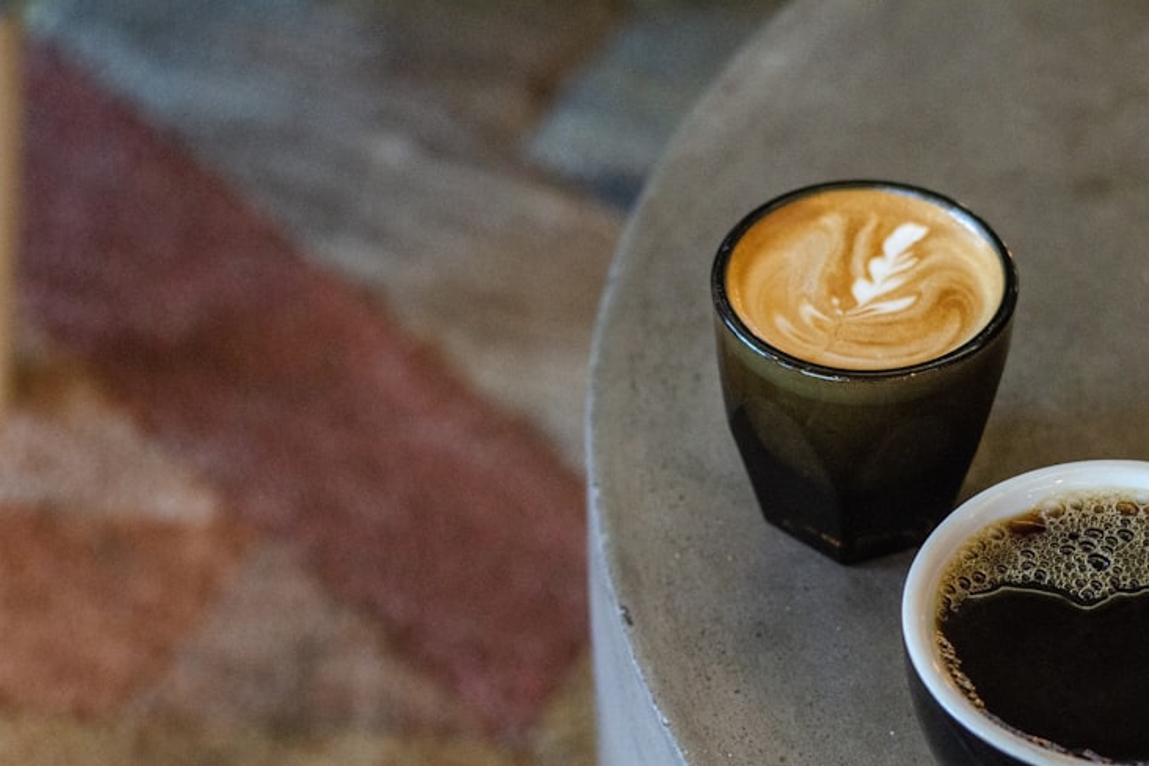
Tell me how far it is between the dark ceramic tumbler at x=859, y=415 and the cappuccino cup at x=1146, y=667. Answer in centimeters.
~9.6 cm

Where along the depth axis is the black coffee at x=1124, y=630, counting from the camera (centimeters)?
~54.6 cm

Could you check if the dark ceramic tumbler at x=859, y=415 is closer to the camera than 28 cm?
no

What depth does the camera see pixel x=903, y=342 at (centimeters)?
~60.1 cm

